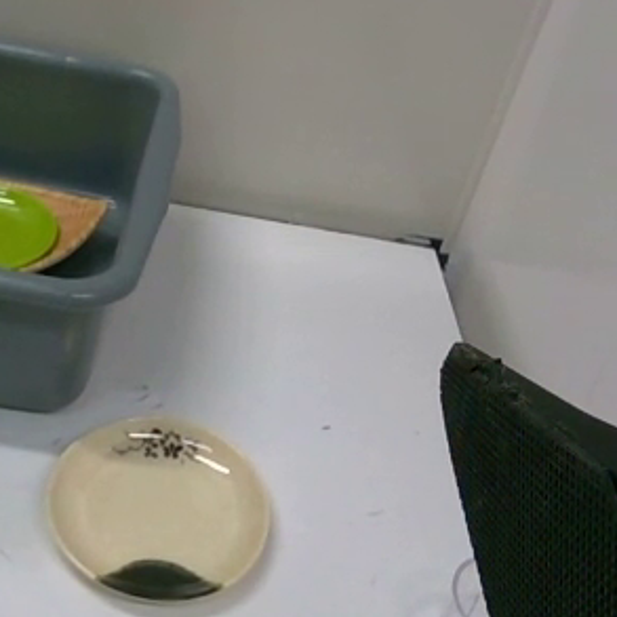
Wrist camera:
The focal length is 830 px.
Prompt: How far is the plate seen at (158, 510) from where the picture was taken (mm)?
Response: The depth is 563 mm.

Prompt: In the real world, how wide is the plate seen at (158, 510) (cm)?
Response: 14.9 cm

